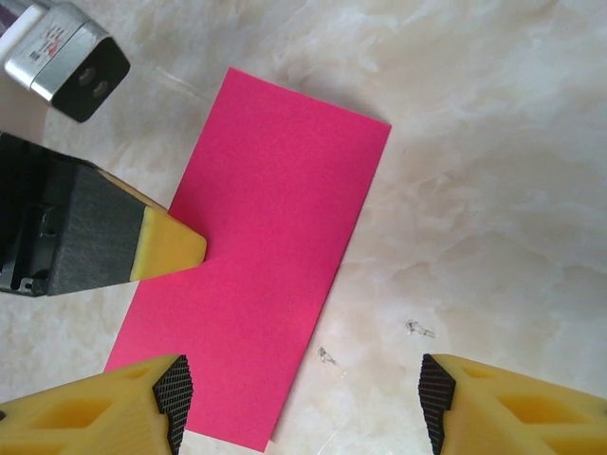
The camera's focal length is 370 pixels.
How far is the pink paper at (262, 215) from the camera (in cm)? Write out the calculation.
True size ≈ 16.7 cm
Opposite edges: (195, 385), (309, 97)
Size in the image = √((309 - 195)² + (385 - 97)²) = 310 px
Distance from the camera = focal length · true size / size in the image = 370 · 16.7 / 310 = 19.9 cm
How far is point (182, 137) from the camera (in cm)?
32.2
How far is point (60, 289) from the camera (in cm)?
16.2
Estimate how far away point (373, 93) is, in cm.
21.1
